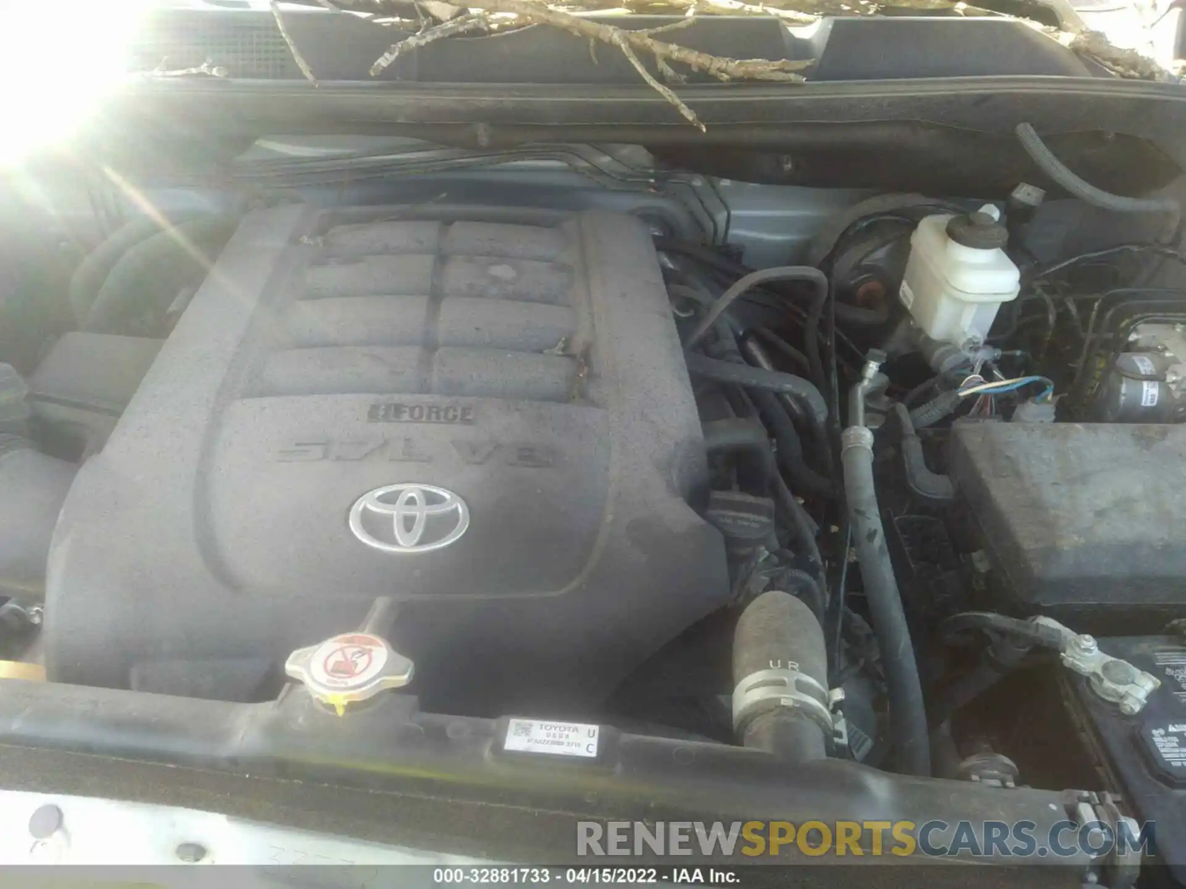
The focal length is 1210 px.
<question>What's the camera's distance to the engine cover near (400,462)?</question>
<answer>90.8 centimetres</answer>
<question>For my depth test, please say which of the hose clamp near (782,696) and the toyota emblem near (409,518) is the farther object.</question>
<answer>The toyota emblem</answer>
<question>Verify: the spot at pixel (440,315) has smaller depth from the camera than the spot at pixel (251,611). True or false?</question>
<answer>False</answer>
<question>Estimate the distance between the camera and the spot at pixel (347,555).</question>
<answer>87.0 centimetres</answer>
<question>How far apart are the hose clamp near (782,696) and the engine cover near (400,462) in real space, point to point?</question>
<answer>33.7 centimetres</answer>
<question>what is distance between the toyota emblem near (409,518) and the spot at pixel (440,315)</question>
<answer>23.2 centimetres</answer>
